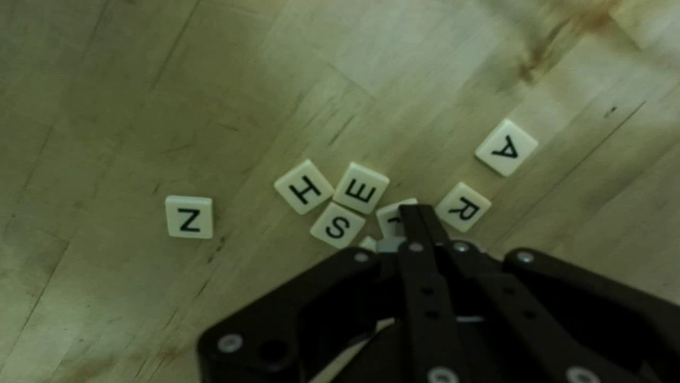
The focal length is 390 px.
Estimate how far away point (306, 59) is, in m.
0.142
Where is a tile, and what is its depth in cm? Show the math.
Position in the image: (508, 145)
Edges: (491, 167), (522, 130)
Size in pixels = sqrt((522 - 491)**2 + (167 - 130)**2) = 48 px
Physical size ~ 1.9 cm
Distance = focal length * physical size / size in pixels = 390 * 1.9 / 48 = 15.4 cm
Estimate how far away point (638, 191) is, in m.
0.178
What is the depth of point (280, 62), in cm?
14.2
